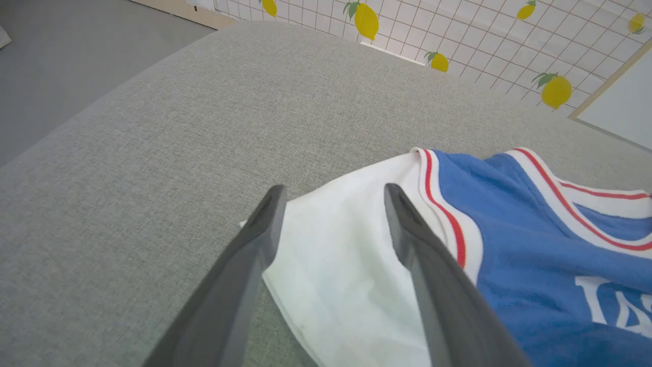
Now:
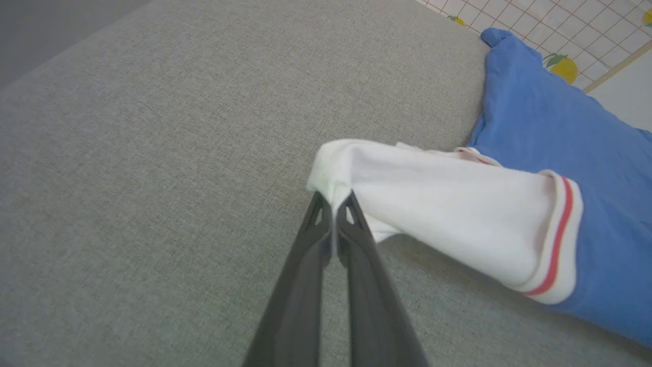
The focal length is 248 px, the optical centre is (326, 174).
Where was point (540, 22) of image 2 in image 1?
[522, 45]
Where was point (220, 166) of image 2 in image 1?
[137, 332]
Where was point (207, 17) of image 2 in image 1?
[146, 115]
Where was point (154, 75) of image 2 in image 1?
[72, 203]
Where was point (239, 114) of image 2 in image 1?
[168, 245]
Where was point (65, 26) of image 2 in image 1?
out of view
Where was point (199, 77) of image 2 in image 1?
[124, 199]
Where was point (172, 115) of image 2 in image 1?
[84, 260]
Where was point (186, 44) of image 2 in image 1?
[117, 154]
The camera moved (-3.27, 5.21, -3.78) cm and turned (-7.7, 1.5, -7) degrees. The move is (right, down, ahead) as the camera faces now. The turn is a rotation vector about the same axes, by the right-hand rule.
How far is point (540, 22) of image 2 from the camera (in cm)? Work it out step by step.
Same point in image 1: (522, 45)
Lens distortion: too large to triangulate
Depth: about 64.5 cm
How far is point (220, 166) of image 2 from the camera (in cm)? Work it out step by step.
Same point in image 1: (137, 332)
Lens distortion: too large to triangulate
Depth: about 15.4 cm
